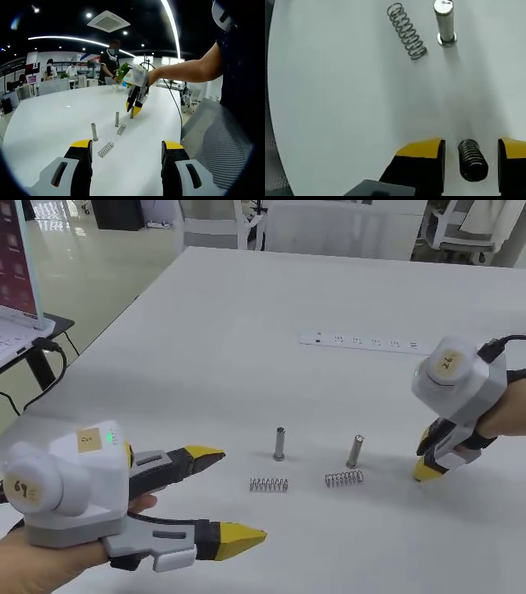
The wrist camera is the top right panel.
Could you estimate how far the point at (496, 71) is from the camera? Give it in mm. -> about 137 millimeters
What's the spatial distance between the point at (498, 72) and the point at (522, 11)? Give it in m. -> about 0.065 meters
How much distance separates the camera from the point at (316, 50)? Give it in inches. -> about 7.5 inches
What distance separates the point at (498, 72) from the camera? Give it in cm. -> about 13.6 centimeters
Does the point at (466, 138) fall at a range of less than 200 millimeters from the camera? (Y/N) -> Y
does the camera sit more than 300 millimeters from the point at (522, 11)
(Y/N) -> N
